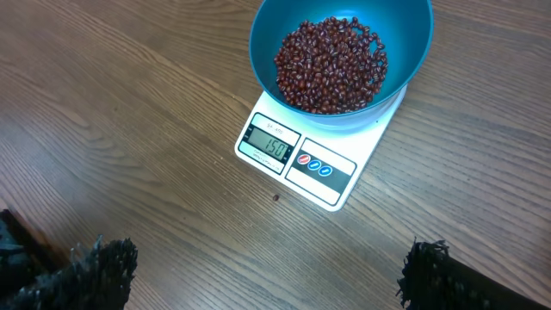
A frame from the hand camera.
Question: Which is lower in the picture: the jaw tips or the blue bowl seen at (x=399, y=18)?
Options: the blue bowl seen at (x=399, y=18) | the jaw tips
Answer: the jaw tips

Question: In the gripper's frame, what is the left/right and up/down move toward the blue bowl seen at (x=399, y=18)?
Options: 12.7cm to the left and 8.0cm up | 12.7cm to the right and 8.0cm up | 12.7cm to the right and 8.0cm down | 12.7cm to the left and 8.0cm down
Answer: 12.7cm to the right and 8.0cm up

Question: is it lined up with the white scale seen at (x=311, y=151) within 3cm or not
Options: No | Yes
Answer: No

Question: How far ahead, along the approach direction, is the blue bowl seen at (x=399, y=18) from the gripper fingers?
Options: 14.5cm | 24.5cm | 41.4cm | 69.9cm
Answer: 24.5cm

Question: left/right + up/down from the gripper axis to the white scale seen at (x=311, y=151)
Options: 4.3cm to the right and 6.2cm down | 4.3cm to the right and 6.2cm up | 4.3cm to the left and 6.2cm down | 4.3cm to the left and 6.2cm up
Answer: 4.3cm to the right and 6.2cm down

